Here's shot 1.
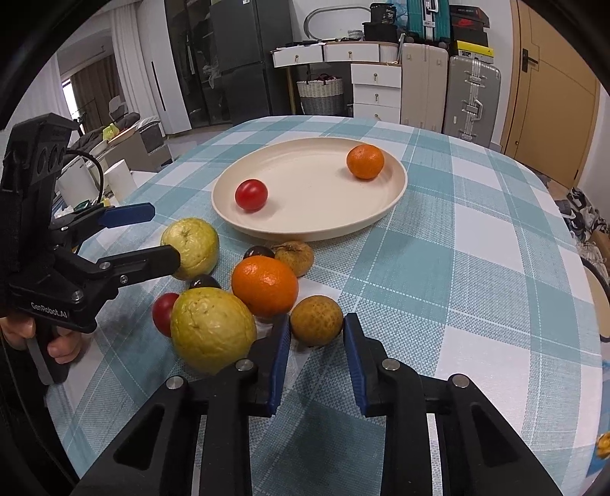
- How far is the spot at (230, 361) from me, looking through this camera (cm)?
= 10.5
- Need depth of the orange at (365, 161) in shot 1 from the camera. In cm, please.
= 23.3
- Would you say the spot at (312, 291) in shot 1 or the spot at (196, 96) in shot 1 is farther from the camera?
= spot at (196, 96) in shot 1
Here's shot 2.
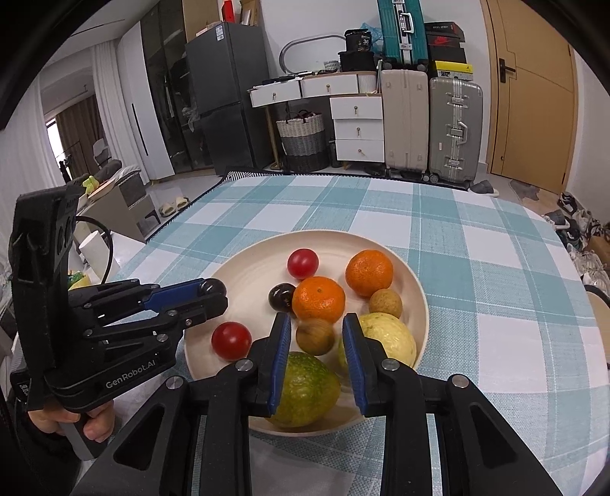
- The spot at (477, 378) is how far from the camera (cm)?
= 13.7
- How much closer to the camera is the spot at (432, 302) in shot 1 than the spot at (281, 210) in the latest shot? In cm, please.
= 21.6
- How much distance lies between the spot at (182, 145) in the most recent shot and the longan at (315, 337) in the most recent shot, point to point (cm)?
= 300.1
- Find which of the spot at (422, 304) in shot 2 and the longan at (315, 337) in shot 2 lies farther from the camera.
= spot at (422, 304) in shot 2
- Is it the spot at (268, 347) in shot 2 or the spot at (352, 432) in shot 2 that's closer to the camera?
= spot at (268, 347) in shot 2
